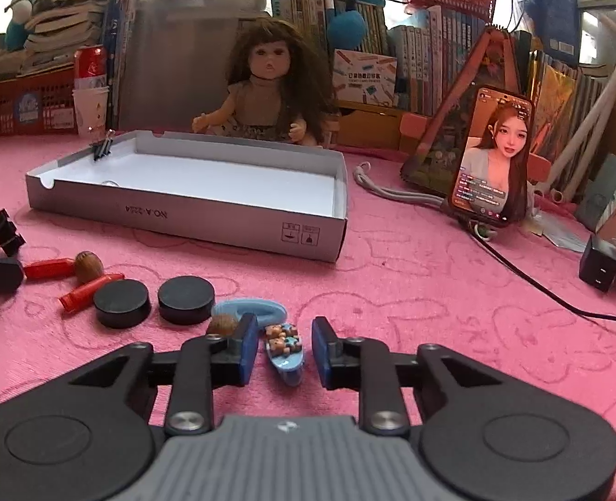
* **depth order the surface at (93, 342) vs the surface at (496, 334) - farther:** The surface at (496, 334).
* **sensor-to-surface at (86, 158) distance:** 34 centimetres.
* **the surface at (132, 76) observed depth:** 56 centimetres.
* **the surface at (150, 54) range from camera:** 55 centimetres.
